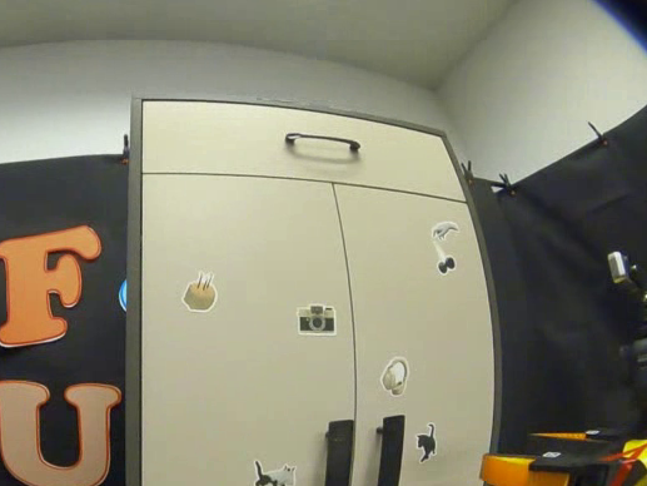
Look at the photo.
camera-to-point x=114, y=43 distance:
6 ft
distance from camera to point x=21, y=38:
5 ft
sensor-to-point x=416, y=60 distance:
8 ft
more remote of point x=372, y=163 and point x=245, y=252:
Point x=372, y=163
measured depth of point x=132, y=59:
6 ft
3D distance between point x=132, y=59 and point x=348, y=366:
6 ft
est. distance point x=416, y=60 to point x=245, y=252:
9 ft
